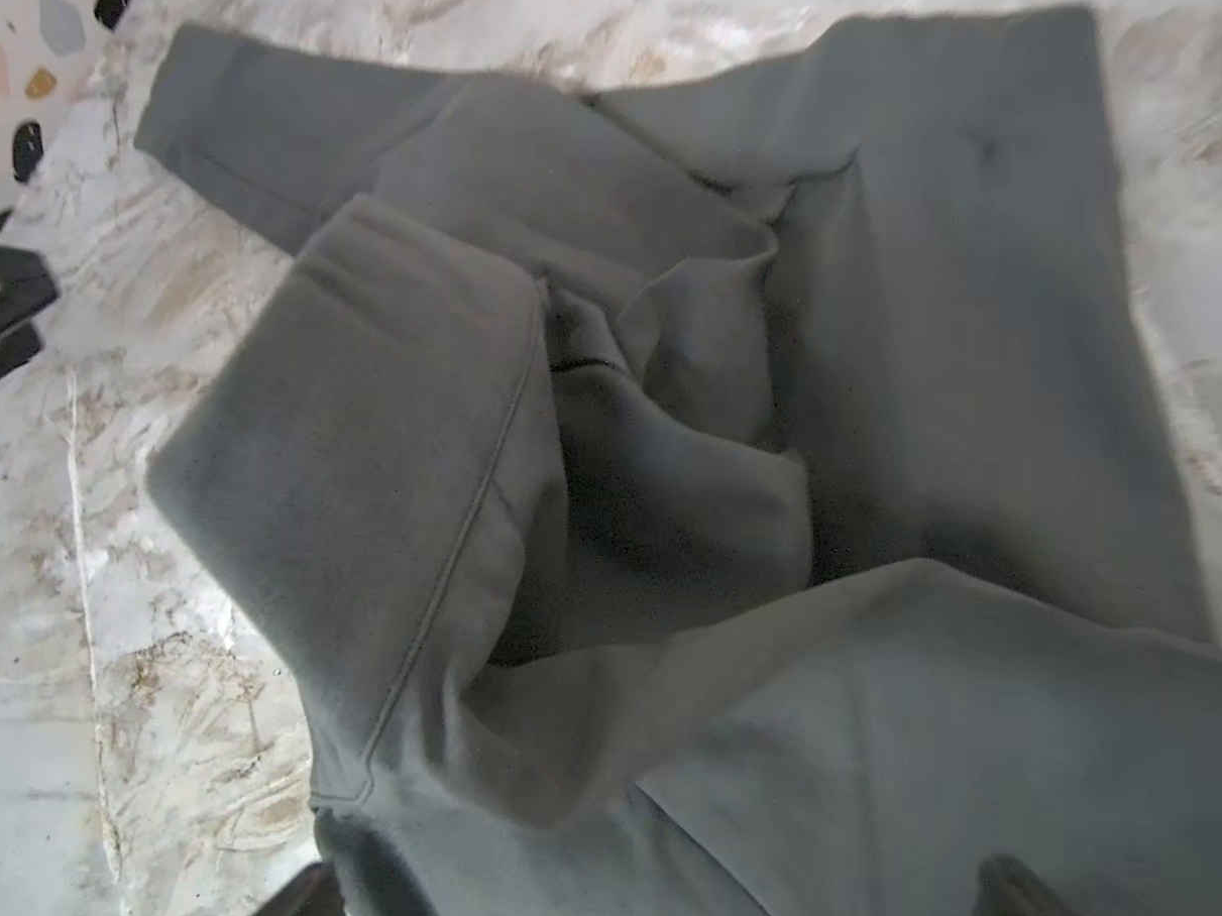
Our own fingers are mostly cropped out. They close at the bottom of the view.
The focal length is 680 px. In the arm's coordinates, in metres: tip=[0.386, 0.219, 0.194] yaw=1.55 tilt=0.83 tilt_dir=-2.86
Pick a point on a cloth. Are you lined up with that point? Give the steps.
Cloth: pixel (666, 470)
Going straight down, the gripper lands at: (797, 801)
Gap right in the picture ≈ -0.025 m
Gap up in the picture ≈ 0.096 m
Picture right, in the arm's axes = (cos(yaw), sin(yaw)) = (cos(1.55), sin(1.55)) = (0.021, 1.000)
Picture up, in the arm's axes = (-sin(yaw), cos(yaw)) = (-1.000, 0.021)
Move = gap right * picture right + gap up * picture up = -0.025 * (0.021, 1.000) + 0.096 * (-1.000, 0.021) = (-0.097, -0.023) m
Goal = tip + move = (0.386, 0.219) + (-0.097, -0.023) = (0.289, 0.196) m
Distance to move = sqrt((-0.097)^2 + (-0.023)^2) = 0.100 m
Lined up (within 0.02 m)? 0.100 >= 0.02, so no
